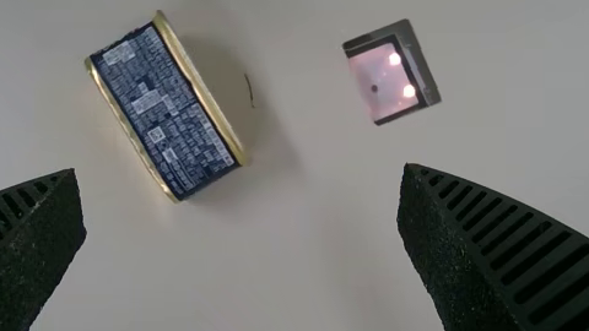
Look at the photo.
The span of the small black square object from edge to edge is 51mm.
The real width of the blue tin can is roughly 49mm.
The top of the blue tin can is 55mm above the work surface.
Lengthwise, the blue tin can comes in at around 93mm.
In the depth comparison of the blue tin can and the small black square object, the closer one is the blue tin can.
